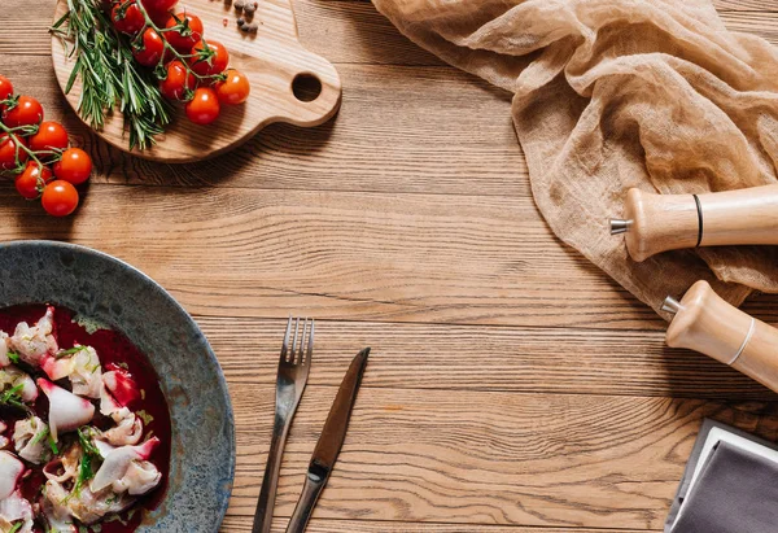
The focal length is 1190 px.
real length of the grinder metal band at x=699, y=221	4.2 centimeters.
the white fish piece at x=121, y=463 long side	6.7 centimeters.
